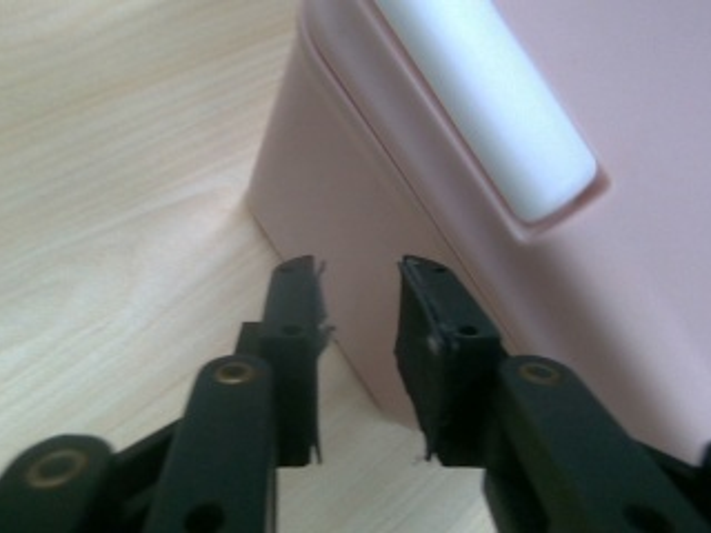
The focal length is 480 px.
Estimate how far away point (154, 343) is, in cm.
21.1
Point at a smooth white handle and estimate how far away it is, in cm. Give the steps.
Pixel: (525, 141)
Opposite edges: (451, 116), (533, 62)
Apparent span = sqrt((533 - 451)**2 + (116 - 62)**2) = 98 px
Actual span ~ 1.8 cm
Depth = focal length * actual span / apparent span = 480 * 1.8 / 98 = 8.8 cm
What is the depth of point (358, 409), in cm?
22.9
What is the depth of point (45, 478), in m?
0.055
